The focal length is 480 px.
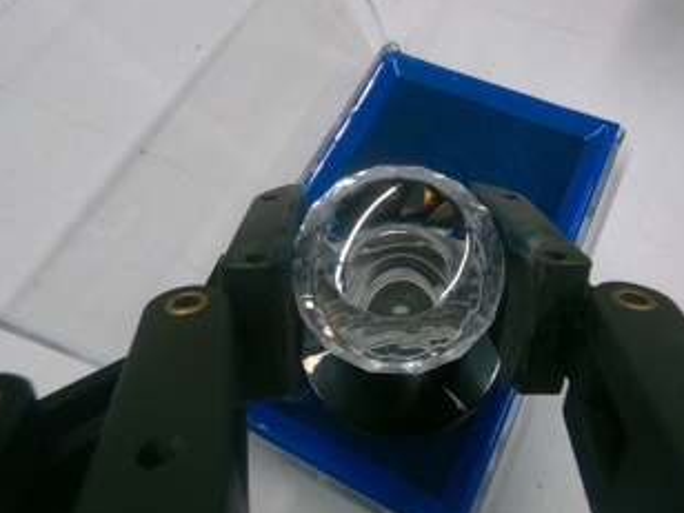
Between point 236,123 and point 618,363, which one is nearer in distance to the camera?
point 618,363

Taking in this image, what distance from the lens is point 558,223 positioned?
0.458ft

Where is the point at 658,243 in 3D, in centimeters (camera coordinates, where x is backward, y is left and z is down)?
(-14.9, -10.1, -0.4)

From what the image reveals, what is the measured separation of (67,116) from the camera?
7.81 inches

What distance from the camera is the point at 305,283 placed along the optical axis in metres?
0.091

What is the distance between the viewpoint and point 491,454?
11.9cm

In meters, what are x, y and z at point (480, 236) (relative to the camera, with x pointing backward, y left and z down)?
(-0.091, -0.027, -0.004)

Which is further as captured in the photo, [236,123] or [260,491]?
[236,123]

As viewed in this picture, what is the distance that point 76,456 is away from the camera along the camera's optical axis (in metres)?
0.065

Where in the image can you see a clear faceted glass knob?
(398, 267)

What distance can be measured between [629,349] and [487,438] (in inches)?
2.59

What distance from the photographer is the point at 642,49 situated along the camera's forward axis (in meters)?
0.178

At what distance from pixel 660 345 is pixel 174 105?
18.5cm

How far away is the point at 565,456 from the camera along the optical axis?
12.9cm

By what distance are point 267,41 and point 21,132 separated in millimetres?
106

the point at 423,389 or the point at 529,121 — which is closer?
the point at 423,389

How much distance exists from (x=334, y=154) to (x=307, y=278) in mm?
75

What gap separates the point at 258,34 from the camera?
0.669 ft
